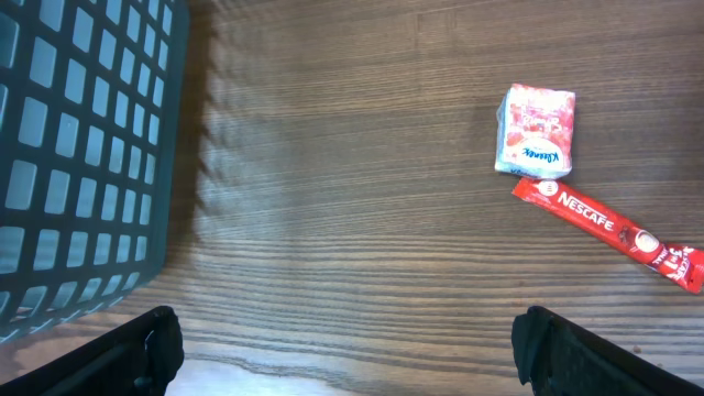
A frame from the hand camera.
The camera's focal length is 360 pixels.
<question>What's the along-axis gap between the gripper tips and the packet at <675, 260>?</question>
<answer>Measured along the approach axis, the fingertips are short of the packet at <675, 260> by 163 mm.</answer>
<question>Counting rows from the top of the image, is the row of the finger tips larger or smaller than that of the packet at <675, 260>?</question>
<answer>The row number is larger for the finger tips.</answer>
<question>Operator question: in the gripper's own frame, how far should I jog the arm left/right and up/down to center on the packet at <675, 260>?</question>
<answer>The sideways and vertical offset from the gripper's axis to the packet at <675, 260> is 259 mm right and 97 mm down.</answer>
